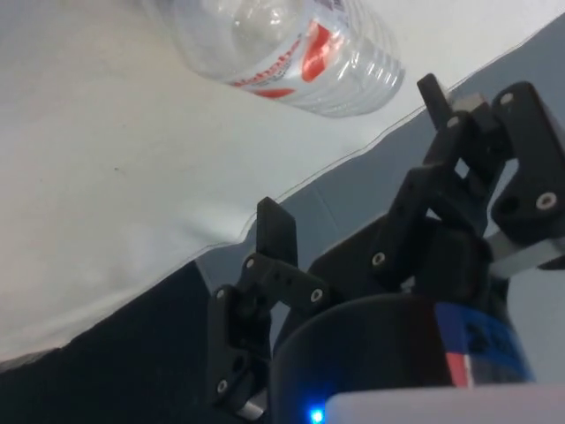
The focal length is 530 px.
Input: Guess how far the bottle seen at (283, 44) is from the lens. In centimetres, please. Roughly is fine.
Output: Approximately 22 centimetres.
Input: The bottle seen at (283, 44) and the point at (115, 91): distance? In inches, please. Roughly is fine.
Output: Around 5 inches.
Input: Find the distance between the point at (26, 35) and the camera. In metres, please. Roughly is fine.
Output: The depth is 0.23 metres.
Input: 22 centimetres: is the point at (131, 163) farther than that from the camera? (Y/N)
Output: Y
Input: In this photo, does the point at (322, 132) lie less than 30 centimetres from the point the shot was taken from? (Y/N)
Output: N
